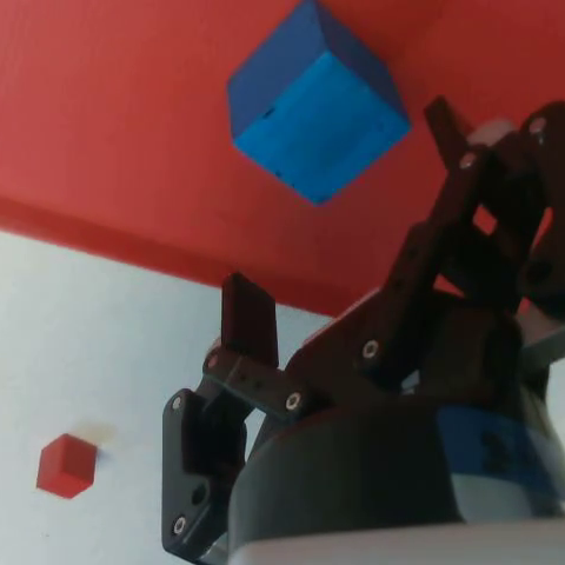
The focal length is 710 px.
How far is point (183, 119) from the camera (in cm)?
31.5
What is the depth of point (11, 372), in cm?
43.9
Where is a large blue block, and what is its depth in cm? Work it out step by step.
Pixel: (317, 112)
Opposite edges: (255, 52), (371, 163)
Size in pixels = √((371 - 255)² + (163 - 52)²) = 161 px
Actual size ≈ 6.4 cm
Depth = focal length × actual size / size in pixels = 710 × 6.4 / 161 = 28.2 cm
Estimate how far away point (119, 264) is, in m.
0.38
